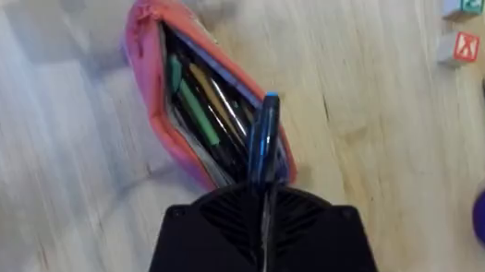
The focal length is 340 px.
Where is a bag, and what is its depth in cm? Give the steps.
Pixel: (168, 45)
Opposite edges: (152, 126), (227, 57)
Span in pixels = √((227 − 152)² + (126 − 57)²) = 102 px
Actual span ≈ 8.9 cm
Distance from the camera = focal length × actual span / span in pixels = 340 × 8.9 / 102 = 29.7 cm
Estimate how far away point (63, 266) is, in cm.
35.8
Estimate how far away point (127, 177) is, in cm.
36.4
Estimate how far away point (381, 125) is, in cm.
41.1
